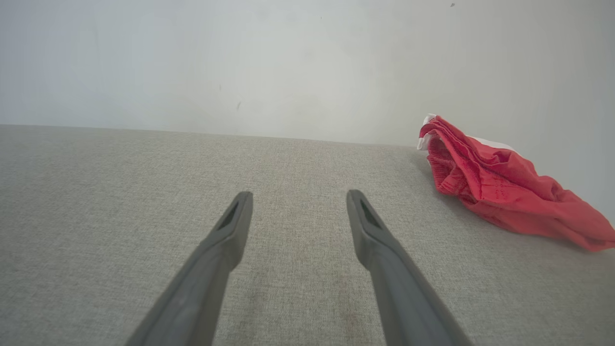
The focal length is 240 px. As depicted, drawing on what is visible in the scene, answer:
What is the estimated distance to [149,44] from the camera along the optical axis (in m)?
0.436

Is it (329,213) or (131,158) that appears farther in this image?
(131,158)

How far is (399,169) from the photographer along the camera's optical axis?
0.950 feet

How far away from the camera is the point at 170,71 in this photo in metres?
0.460

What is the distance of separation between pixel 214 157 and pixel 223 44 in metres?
0.281

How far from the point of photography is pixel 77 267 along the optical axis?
146 millimetres

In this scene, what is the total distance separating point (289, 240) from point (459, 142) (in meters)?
0.195

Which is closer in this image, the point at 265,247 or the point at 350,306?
the point at 350,306

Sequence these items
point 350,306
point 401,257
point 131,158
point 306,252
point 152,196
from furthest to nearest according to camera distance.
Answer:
point 131,158, point 152,196, point 306,252, point 350,306, point 401,257

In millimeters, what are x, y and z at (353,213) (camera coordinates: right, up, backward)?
(19, -10, -97)

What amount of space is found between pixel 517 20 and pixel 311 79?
38.0 cm

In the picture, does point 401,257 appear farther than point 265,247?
No

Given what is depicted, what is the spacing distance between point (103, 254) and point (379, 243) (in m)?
0.184

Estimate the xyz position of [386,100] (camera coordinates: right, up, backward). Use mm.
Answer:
(160, 182, -474)

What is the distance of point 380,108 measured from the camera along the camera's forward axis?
0.483m

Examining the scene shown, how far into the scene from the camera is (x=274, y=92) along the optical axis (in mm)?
475

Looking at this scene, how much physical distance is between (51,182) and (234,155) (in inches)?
6.94

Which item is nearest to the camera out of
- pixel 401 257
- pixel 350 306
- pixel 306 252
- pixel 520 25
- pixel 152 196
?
pixel 401 257

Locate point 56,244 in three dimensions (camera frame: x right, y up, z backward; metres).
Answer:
(-0.179, -0.039, -0.158)

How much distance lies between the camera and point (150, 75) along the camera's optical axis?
0.465 metres

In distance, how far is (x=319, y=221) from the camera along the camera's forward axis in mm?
199

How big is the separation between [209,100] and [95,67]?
0.776 ft

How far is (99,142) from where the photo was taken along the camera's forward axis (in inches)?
11.32
